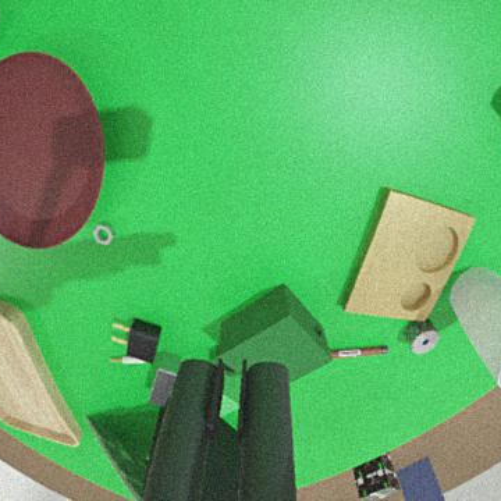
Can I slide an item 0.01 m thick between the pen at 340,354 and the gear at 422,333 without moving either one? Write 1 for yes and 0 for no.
1
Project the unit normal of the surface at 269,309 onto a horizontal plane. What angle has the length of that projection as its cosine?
0 deg
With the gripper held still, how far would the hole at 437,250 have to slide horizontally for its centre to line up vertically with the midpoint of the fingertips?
0.17 m
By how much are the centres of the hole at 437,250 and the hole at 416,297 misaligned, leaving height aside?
0.05 m
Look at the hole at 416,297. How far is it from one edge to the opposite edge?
0.03 m
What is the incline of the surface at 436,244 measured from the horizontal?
0 deg
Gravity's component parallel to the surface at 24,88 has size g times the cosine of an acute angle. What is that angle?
89 deg
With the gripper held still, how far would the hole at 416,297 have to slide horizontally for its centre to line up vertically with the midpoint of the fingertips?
0.17 m
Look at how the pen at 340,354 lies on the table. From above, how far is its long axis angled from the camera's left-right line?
1 deg
